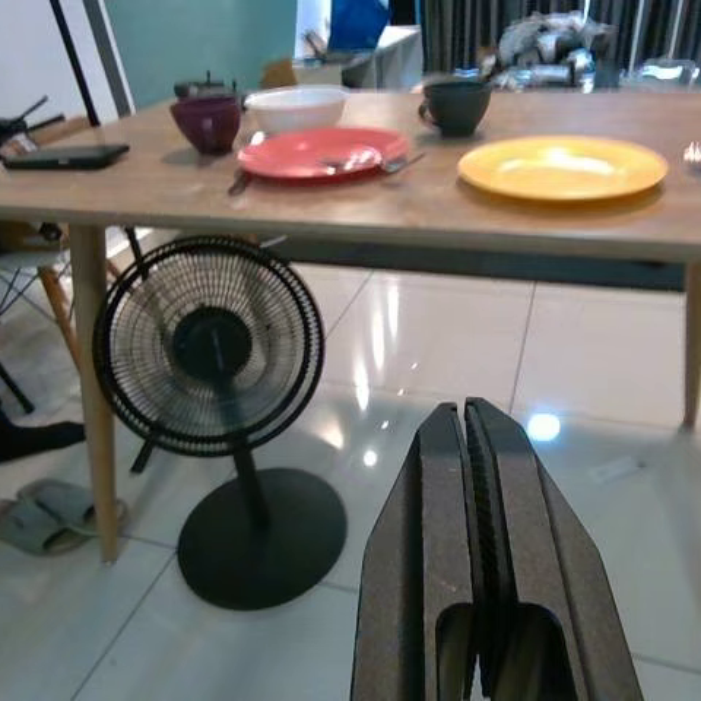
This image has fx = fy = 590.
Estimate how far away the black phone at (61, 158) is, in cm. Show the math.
Actual size ≈ 17.3 cm
Edges: (3, 161), (120, 155)
Size in the image = sqrt((120 - 3)^2 + (161 - 155)^2) = 117 px
Depth = focal length * actual size / size in the image = 590 * 17.3 / 117 = 87.2 cm
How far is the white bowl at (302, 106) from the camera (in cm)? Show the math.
Actual size ≈ 13.5 cm
Edges: (252, 114), (345, 101)
Size in the image = sqrt((345 - 252)^2 + (114 - 101)^2) = 94 px
Depth = focal length * actual size / size in the image = 590 * 13.5 / 94 = 84.7 cm
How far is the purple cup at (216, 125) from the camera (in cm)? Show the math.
Actual size ≈ 7.8 cm
Edges: (178, 125), (238, 125)
Size in the image = 238 - 178 = 60 px
Depth = focal length * actual size / size in the image = 590 * 7.8 / 60 = 76.7 cm
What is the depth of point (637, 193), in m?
0.607
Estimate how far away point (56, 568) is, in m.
1.145
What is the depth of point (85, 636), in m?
1.030
